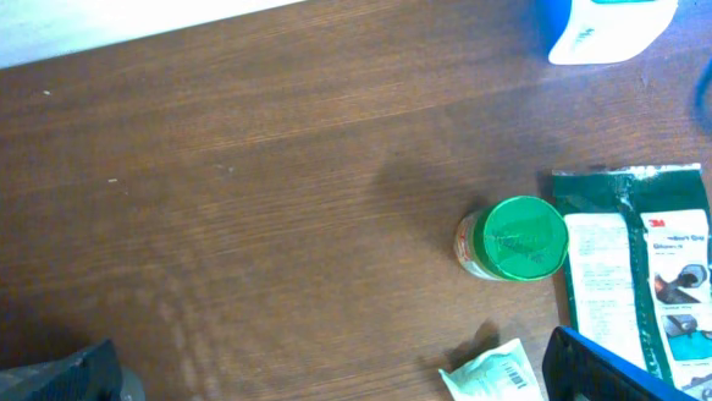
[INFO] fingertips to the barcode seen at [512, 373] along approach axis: 18.0 cm
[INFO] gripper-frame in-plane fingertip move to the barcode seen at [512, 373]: right 16.6 cm, down 19.9 cm
